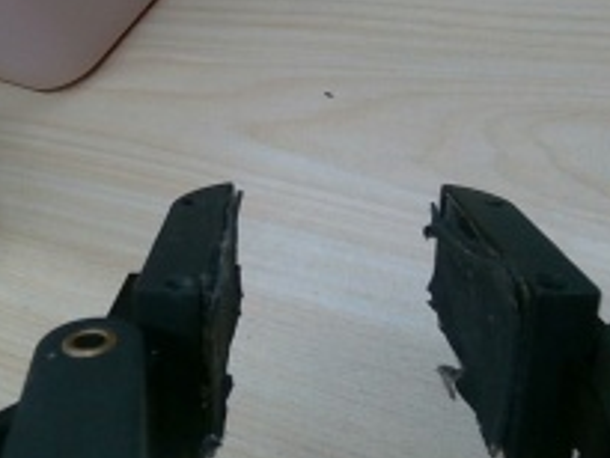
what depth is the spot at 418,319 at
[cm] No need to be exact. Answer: 16 cm
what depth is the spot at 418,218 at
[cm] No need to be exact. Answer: 18 cm
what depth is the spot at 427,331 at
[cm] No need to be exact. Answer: 16 cm
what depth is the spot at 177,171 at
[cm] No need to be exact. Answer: 21 cm
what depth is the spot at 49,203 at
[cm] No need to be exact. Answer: 21 cm
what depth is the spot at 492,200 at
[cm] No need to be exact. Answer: 10 cm
